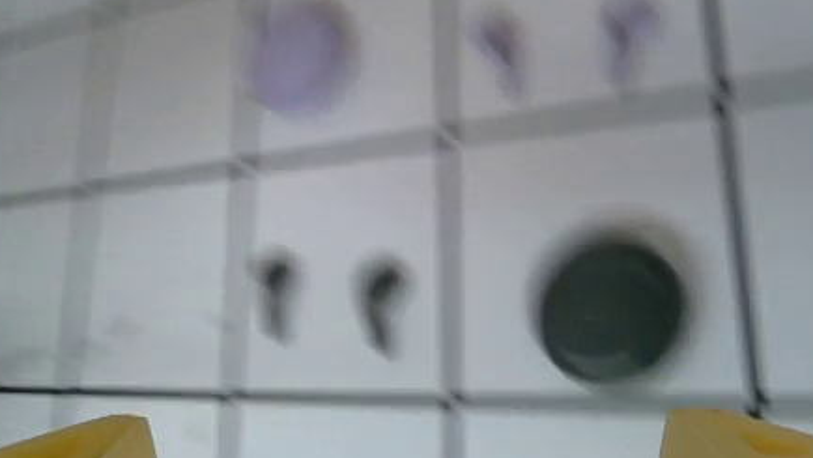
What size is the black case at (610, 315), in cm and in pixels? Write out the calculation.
Real size ≈ 4.5 cm
Edges: (599, 382), (623, 242)
Apparent size = √((623 - 599)² + (382 - 242)²) = 142 px
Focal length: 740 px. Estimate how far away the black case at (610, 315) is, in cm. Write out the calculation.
Distance from the camera = focal length · real size / apparent size = 740 · 4.5 / 142 = 23.5 cm
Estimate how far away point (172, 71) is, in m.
0.37
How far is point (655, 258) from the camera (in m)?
0.23
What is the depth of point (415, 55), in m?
0.31
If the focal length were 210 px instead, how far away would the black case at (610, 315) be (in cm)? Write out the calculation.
Distance from the camera = focal length · real size / apparent size = 210 · 4.5 / 142 = 6.7 cm
